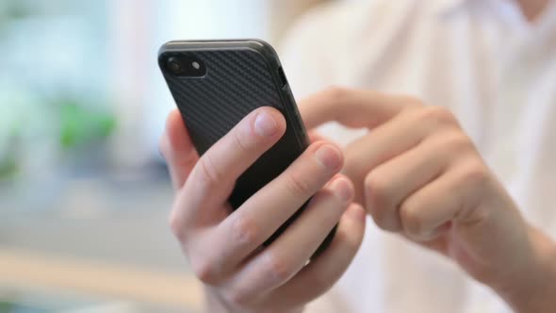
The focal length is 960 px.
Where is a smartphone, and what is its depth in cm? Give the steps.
Pixel: (230, 98)
Endpoints: (192, 41), (328, 243)
Span in pixels = sqrt((328 - 192)**2 + (243 - 41)**2) = 244 px
Real span ~ 13.6 cm
Distance from the camera = focal length * real span / span in pixels = 960 * 13.6 / 244 = 53.5 cm
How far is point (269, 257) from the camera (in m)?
0.547
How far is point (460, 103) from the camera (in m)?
0.796
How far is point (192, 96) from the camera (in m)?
0.553
